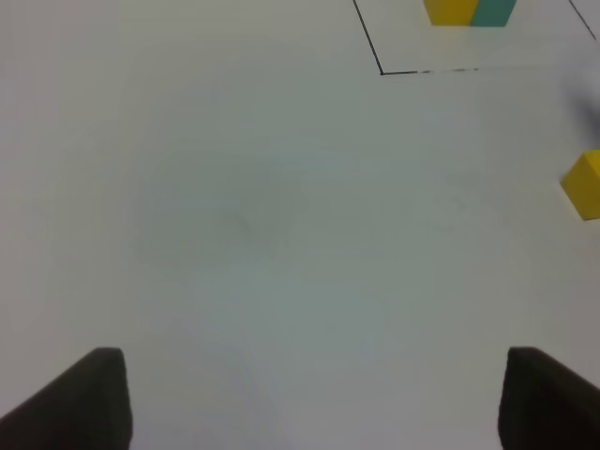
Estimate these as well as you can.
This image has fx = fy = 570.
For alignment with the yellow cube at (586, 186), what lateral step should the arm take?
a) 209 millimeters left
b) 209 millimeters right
b
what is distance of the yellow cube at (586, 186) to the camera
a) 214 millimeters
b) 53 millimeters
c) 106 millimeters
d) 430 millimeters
d
